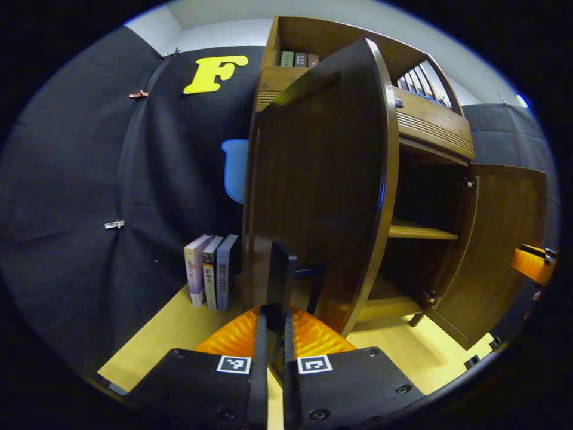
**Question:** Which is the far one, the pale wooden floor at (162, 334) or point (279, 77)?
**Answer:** the pale wooden floor at (162, 334)

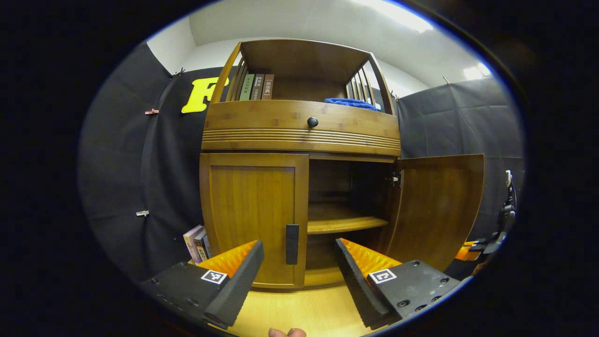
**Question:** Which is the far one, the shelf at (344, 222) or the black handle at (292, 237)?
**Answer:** the shelf

